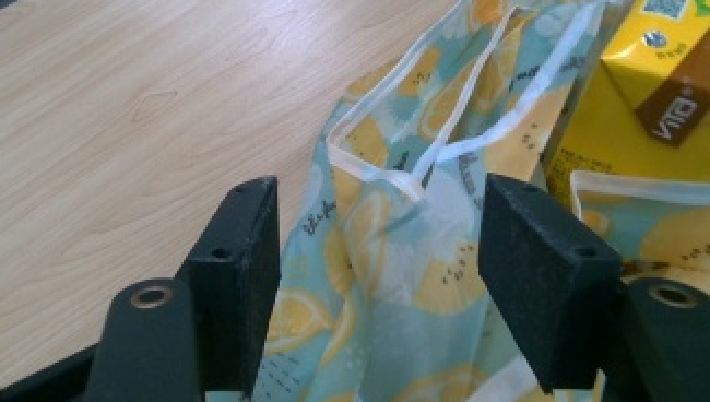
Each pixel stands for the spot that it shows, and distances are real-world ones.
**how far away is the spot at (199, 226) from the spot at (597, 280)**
193mm

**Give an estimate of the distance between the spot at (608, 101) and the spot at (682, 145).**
22mm

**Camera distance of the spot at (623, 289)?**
71mm

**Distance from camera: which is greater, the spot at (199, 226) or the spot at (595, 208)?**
the spot at (199, 226)

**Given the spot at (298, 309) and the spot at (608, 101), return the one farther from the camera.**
the spot at (298, 309)

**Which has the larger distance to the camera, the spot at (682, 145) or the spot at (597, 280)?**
the spot at (682, 145)

